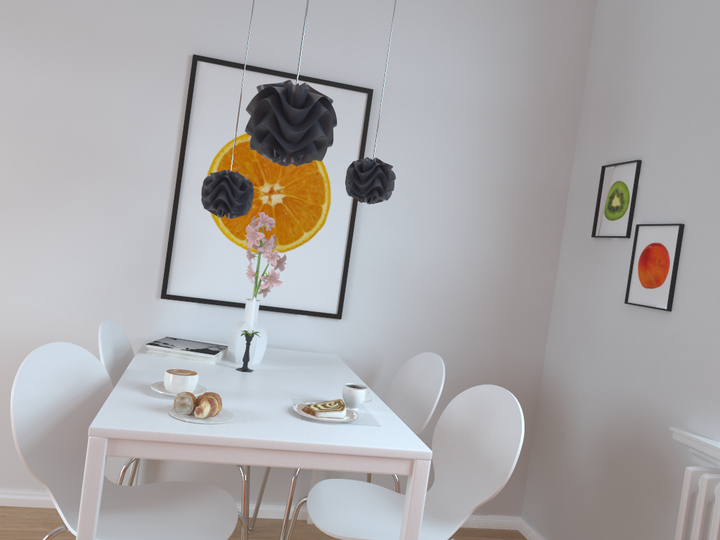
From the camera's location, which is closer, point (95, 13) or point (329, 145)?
point (329, 145)

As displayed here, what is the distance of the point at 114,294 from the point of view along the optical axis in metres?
2.65

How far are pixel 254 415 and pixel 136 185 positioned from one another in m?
1.37

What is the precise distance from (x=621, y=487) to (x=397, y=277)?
1248 mm

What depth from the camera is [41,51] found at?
2.55 meters

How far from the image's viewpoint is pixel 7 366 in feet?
8.48

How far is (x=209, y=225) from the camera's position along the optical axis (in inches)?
107

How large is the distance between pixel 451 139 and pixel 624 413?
4.58ft

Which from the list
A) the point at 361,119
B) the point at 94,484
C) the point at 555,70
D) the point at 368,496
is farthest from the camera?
the point at 555,70

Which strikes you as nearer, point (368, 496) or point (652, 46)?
point (368, 496)

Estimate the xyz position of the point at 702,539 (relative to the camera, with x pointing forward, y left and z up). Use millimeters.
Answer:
(1884, -1091, -836)

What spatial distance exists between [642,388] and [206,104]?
6.90 ft

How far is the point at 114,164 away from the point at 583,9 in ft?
7.60

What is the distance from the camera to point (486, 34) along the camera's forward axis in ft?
9.60

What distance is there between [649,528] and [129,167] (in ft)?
8.07

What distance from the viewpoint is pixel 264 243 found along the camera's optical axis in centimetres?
238

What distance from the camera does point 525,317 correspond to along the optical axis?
120 inches

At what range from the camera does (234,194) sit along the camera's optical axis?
2012mm

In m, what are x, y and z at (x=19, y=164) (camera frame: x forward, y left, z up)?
(2.55, 1.32, 0.41)

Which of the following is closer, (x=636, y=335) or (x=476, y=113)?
(x=636, y=335)

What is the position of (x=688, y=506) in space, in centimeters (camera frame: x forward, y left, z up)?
(193, -107, -75)

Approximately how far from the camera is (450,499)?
202 centimetres

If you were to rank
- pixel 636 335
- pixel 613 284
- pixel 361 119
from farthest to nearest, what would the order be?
pixel 361 119
pixel 613 284
pixel 636 335
